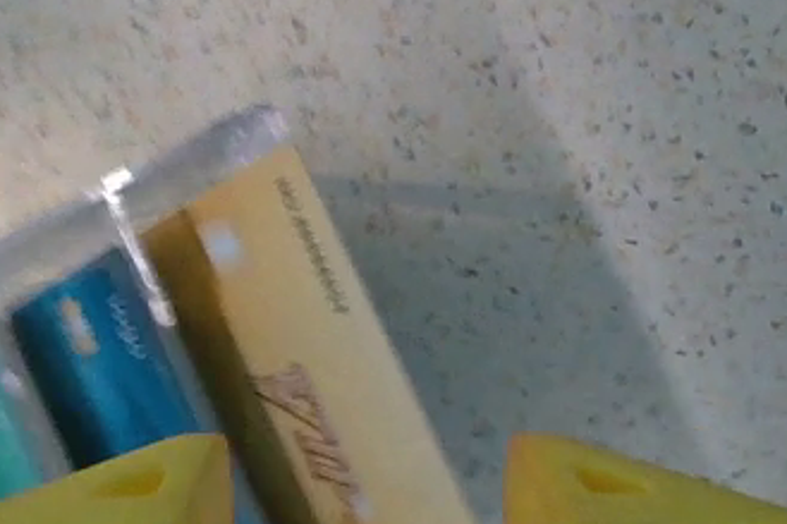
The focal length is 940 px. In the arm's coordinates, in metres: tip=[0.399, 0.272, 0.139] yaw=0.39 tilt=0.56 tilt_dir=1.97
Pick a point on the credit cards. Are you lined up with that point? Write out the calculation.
Credit cards: at (123, 367)
Going straight down, the gripper lands at: (368, 381)
Gap right in the picture ≈ -0.045 m
Gap up in the picture ≈ 0.000 m
Picture right, in the arm's axes = (cos(yaw), sin(yaw)) = (cos(0.39), sin(0.39)) = (0.925, 0.380)
Picture up, in the arm's axes = (-sin(yaw), cos(yaw)) = (-0.380, 0.925)
Move = gap right × picture right + gap up × picture up = -0.045 × (0.925, 0.380) + 0.000 × (-0.380, 0.925) = (-0.042, -0.017) m
Goal = tip + move = (0.399, 0.272) + (-0.042, -0.017) = (0.357, 0.255) m
Length of the move = √((-0.042)² + (-0.017)²) = 0.045 m
Lined up (within 0.02 m)? 0.045 ≥ 0.02, so no
